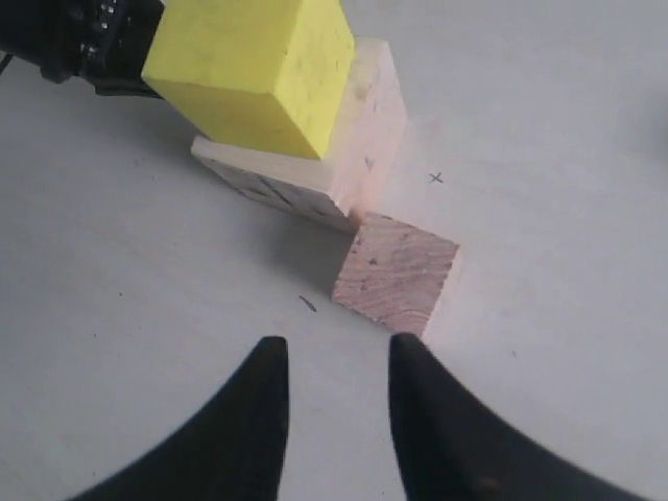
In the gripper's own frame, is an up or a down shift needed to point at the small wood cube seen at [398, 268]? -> down
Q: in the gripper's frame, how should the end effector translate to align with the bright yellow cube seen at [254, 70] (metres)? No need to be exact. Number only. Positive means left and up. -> (+0.03, +0.06)
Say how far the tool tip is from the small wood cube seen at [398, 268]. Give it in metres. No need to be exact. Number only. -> 0.13
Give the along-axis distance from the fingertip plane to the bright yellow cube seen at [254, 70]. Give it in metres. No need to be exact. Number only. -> 0.09
